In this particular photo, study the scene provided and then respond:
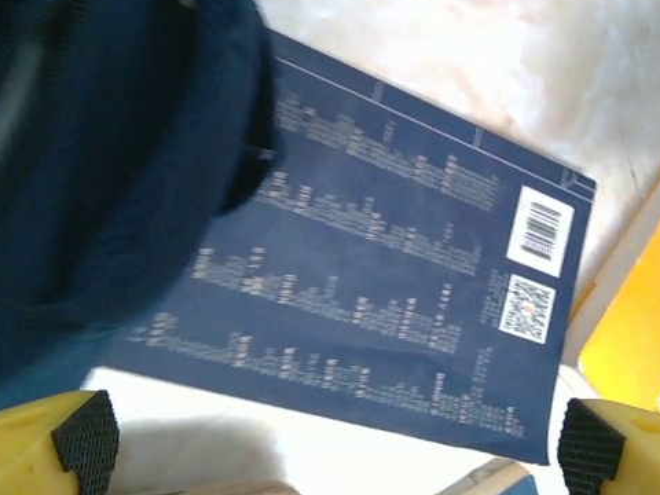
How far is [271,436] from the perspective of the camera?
0.21 meters

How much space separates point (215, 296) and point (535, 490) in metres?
0.17

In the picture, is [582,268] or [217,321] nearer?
[217,321]

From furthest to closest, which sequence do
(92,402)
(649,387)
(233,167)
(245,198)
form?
(649,387) > (245,198) > (233,167) > (92,402)

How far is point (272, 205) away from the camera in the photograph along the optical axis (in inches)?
7.88

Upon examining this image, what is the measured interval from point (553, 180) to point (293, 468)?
0.543 feet

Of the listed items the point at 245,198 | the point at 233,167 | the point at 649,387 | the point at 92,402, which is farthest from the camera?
the point at 649,387

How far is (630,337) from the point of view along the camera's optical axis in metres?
0.25

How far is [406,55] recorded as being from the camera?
22.6 cm

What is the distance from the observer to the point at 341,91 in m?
0.21

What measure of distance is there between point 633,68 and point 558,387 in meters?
0.17

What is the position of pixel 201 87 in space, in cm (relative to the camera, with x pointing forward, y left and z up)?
(13.8, 3.3, 4.1)

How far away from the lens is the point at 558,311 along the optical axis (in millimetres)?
244

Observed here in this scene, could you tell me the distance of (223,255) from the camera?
0.19 metres

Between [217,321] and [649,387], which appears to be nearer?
[217,321]

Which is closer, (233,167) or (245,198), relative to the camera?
(233,167)

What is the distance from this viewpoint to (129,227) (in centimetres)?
14.2

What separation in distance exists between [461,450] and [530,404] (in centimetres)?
3.6

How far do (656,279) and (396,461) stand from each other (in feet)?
0.49

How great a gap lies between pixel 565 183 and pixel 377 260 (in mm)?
101

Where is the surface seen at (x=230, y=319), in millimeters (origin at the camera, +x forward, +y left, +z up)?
(195, 36, -26)

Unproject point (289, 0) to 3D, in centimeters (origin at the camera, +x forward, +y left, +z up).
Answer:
(20.8, 1.6, 9.7)

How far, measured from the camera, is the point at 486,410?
22.8 centimetres
